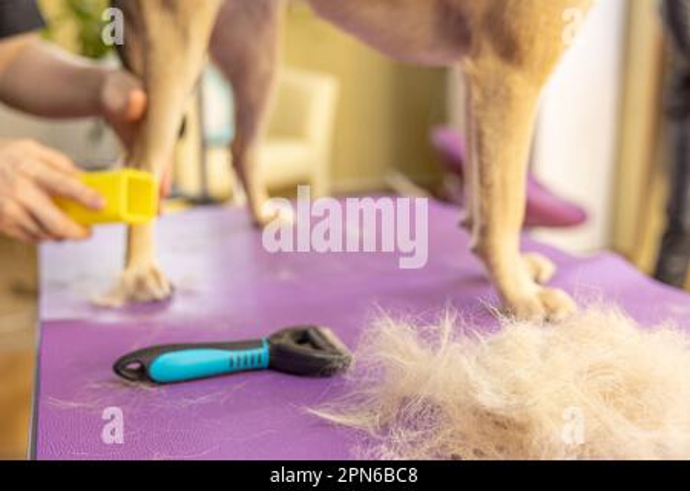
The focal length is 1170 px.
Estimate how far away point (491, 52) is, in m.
0.867
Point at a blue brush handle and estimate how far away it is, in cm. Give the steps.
Position in the image: (193, 361)
Endpoints: (115, 369), (269, 355)
Span in the image = √((269 - 115)² + (369 - 355)²) = 155 px
Real span ≈ 10.6 cm
Depth = focal length × real span / span in the image = 1170 × 10.6 / 155 = 80.0 cm
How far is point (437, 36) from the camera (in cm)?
91.1
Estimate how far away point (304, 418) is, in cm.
74.4
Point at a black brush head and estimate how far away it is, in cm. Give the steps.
Position in the image: (308, 352)
Endpoints: (270, 347), (351, 356)
Span in the image = √((351 - 270)² + (356 - 347)²) = 81 px
Real span ≈ 5.7 cm
Depth = focal length × real span / span in the image = 1170 × 5.7 / 81 = 82.3 cm
